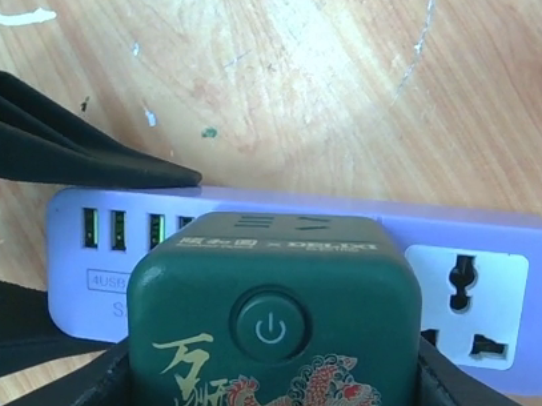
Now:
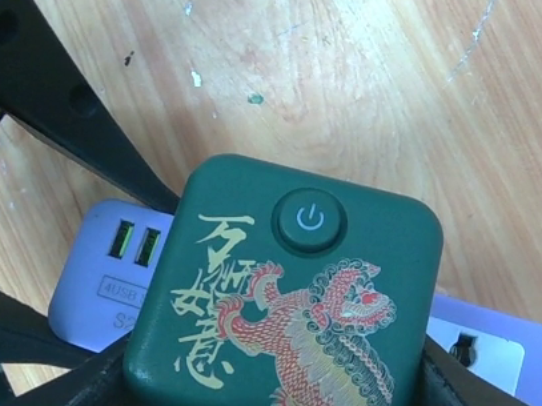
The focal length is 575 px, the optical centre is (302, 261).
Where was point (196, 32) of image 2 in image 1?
[145, 72]
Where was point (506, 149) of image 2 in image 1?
[460, 161]
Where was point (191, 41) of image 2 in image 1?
[141, 82]
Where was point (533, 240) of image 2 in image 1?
hidden
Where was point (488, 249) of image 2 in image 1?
hidden
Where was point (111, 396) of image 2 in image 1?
on the gripper
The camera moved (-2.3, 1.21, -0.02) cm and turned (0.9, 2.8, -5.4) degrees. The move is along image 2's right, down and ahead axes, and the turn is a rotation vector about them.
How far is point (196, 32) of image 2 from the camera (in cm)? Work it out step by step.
Match in image 1: (145, 72)
Lens distortion: small
Without the rotation = (145, 72) rotated by (-0.9, -2.8, 5.4) degrees = (134, 64)
Parallax in x = 134 − 196 = -62 px
Pixels from centre = 134 − 302 = -168 px
Depth = (focal length × move right − pixels from centre × move ahead) ÷ parallax = (575 × (-2.3) − (-168) × (-0.02)) ÷ (-62) = (-1322.5 − 3.36) ÷ (-62) = -1325.86 ÷ (-62) = 21.4 cm
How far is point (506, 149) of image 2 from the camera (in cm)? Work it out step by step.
Match in image 1: (460, 161)
Lens distortion: small
Without the rotation = (460, 161) rotated by (-0.9, -2.8, 5.4) degrees = (438, 185)
Parallax in x = 438 − 506 = -68 px
Pixels from centre = 438 − 302 = 136 px
Depth = (focal length × move right − pixels from centre × move ahead) ÷ parallax = (575 × (-2.3) − 136 × (-0.02)) ÷ (-68) = (-1322.5 − (-2.72)) ÷ (-68) = -1319.78 ÷ (-68) = 19.4 cm
